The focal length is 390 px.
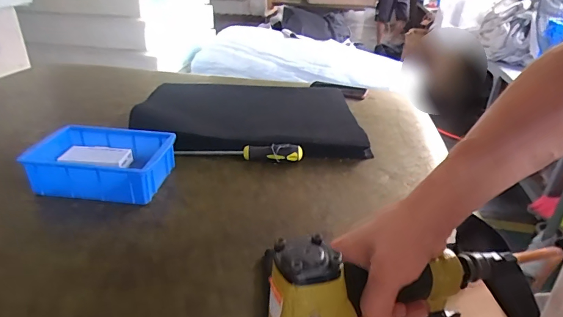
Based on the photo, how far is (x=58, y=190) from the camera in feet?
1.88

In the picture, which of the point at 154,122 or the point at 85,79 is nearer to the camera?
the point at 154,122

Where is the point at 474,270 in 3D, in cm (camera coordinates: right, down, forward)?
(18.1, 10.5, 36.2)

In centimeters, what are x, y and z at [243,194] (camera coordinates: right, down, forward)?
(-6.1, 5.8, 62.3)

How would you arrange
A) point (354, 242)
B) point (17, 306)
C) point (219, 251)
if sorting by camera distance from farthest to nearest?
point (219, 251), point (17, 306), point (354, 242)

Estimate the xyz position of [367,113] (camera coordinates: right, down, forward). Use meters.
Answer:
(0.221, -0.116, 0.996)

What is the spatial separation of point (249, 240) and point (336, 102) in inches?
21.04

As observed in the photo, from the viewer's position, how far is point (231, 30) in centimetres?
248.5

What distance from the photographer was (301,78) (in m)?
2.27

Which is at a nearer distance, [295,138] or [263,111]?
[295,138]

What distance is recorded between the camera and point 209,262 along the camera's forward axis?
1.609ft

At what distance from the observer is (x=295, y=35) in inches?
104.43

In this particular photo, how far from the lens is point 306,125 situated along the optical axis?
0.82 meters

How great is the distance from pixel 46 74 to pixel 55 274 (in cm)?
77.9

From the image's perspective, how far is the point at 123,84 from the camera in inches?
42.06

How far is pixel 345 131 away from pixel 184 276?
46.6 cm

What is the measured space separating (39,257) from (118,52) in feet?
5.62

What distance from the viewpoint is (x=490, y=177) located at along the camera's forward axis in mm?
324

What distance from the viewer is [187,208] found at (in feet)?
1.92

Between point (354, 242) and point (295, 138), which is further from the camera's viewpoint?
point (295, 138)

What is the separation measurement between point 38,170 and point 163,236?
0.21 metres

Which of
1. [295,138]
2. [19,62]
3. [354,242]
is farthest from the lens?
[19,62]

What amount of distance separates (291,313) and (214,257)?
0.24 metres
